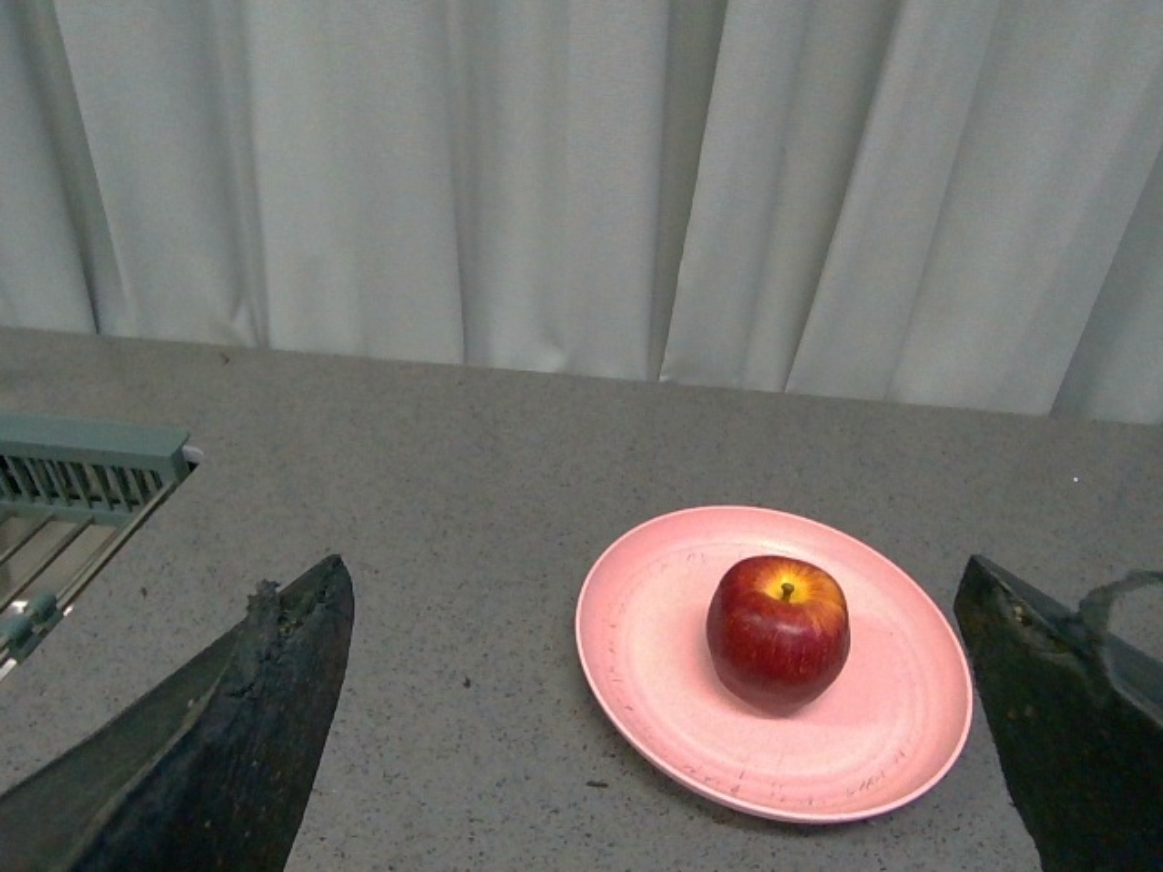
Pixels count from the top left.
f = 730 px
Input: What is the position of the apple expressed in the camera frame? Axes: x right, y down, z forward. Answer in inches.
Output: (4.0, 3.5, 14.8)
